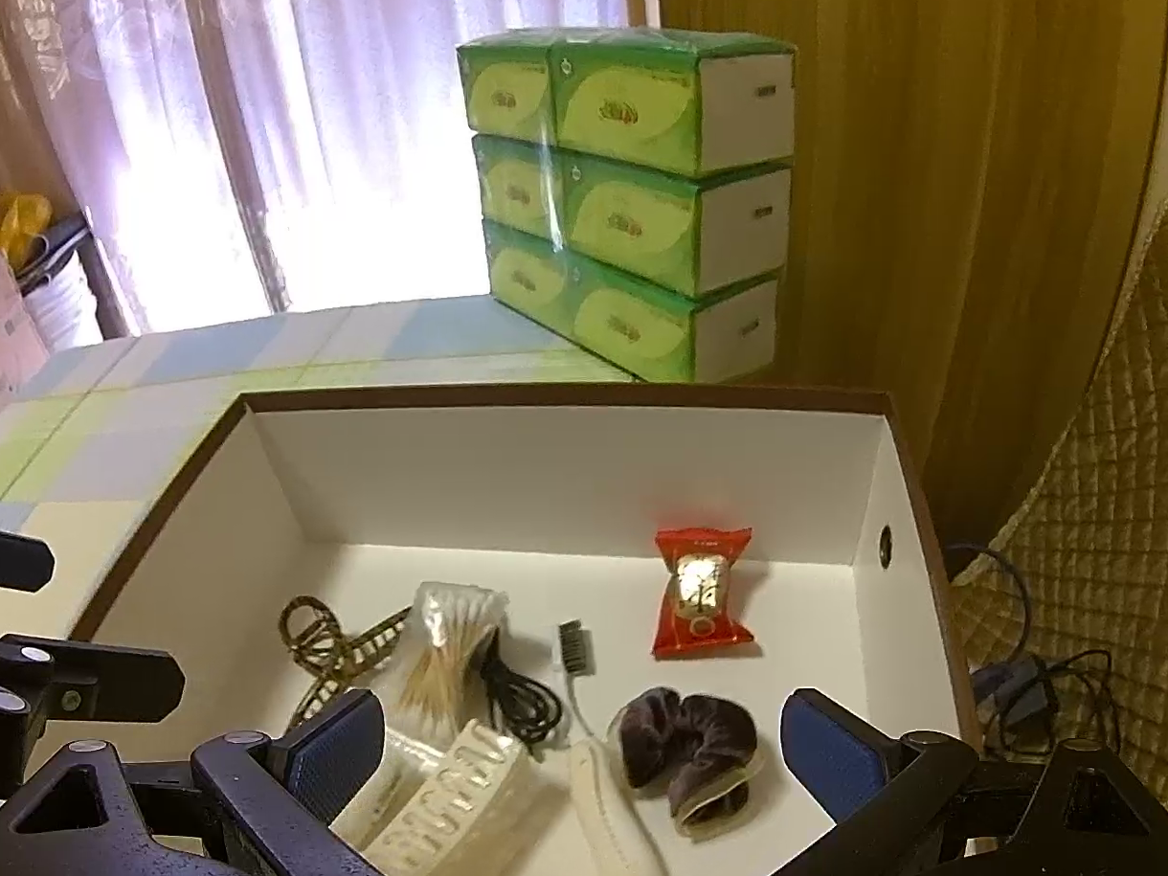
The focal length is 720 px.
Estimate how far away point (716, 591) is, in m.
0.344
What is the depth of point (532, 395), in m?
0.336
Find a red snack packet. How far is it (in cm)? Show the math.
Pixel: (697, 621)
Endpoints: (701, 528), (703, 649)
Span in the image = √((703 − 701)² + (649 − 528)²) = 121 px
True span ≈ 6.3 cm
Distance from the camera = focal length × true span / span in the image = 720 × 6.3 / 121 = 37.5 cm
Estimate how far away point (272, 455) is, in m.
0.388
